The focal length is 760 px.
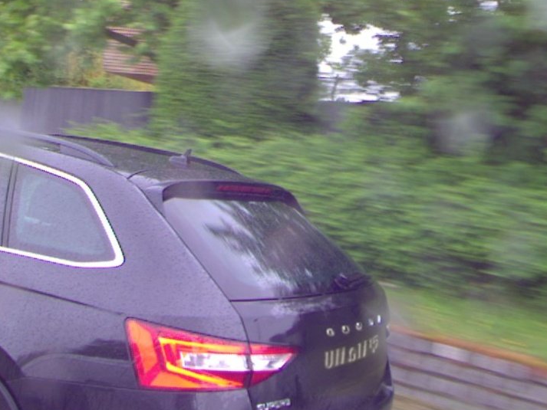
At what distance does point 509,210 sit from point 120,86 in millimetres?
25494

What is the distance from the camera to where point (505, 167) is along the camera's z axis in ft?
24.1

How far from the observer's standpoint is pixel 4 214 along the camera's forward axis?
289 centimetres

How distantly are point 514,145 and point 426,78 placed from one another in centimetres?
109

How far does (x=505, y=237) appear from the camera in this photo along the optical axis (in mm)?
6254

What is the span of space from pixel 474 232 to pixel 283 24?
380 cm

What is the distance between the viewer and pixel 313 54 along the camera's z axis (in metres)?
9.21

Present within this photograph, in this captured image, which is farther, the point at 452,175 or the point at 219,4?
the point at 219,4

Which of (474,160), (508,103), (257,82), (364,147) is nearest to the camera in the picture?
(474,160)

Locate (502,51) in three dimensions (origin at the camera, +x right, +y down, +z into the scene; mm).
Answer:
(2404, -1561, 7939)

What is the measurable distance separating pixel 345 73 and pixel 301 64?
1.49 m

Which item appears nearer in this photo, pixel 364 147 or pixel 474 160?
pixel 474 160

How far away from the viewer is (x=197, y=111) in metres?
8.98

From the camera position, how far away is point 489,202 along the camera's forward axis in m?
6.51

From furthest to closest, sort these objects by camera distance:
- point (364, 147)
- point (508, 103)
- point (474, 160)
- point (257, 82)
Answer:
1. point (257, 82)
2. point (364, 147)
3. point (508, 103)
4. point (474, 160)

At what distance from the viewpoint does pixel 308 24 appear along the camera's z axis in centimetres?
923

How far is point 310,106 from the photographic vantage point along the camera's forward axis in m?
9.12

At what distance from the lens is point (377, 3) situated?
7.57 metres

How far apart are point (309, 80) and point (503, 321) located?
4287 millimetres

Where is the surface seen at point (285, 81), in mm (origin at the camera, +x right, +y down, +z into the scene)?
(139, -1418, 8912)

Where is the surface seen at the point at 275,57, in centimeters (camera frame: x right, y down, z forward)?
(2, -168, 885)

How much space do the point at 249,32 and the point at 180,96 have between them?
114 centimetres

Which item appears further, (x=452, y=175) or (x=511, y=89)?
(x=511, y=89)
